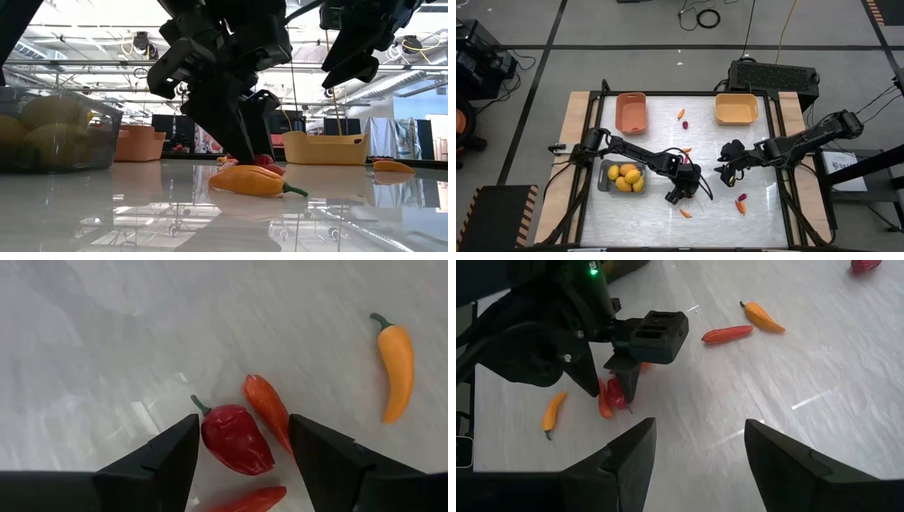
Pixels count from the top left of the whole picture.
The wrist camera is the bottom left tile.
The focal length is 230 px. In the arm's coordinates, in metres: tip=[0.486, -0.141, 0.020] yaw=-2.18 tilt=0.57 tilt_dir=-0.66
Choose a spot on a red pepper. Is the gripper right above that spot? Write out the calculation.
Red pepper: pixel (236, 439)
Where the gripper would land: (246, 427)
Offset right in the picture ≈ -0.006 m
Offset up in the picture ≈ -0.005 m
Picture right, in the arm's axes = (cos(yaw), sin(yaw)) = (cos(-2.18), sin(-2.18)) = (-0.572, -0.820)
Picture up, in the arm's axes = (-sin(yaw), cos(yaw)) = (0.820, -0.572)
Move = offset right × picture right + offset up × picture up = -0.006 × (-0.572, -0.820) + (-0.005) × (0.820, -0.572) = (-0.001, 0.008) m
New position = tip + move = (0.486, -0.141) + (-0.001, 0.008) = (0.485, -0.133) m
Length of the move = √((-0.001)² + 0.008²) = 0.008 m
Lined up (within 0.02 m)? 0.008 < 0.02, so yes
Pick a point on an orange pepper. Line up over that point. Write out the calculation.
Orange pepper: pixel (269, 408)
Where the gripper would land: (246, 427)
Offset right in the picture ≈ 0.011 m
Offset up in the picture ≈ 0.009 m
Picture right, in the arm's axes = (cos(yaw), sin(yaw)) = (cos(-2.18), sin(-2.18)) = (-0.572, -0.820)
Picture up, in the arm's axes = (-sin(yaw), cos(yaw)) = (0.820, -0.572)
Move = offset right × picture right + offset up × picture up = 0.011 × (-0.572, -0.820) + 0.009 × (0.820, -0.572) = (0.001, -0.014) m
New position = tip + move = (0.486, -0.141) + (0.001, -0.014) = (0.487, -0.155) m
Length of the move = √(0.001² + (-0.014)²) = 0.014 m
Lined up before the move (within 0.02 m)? 0.014 < 0.02, so yes
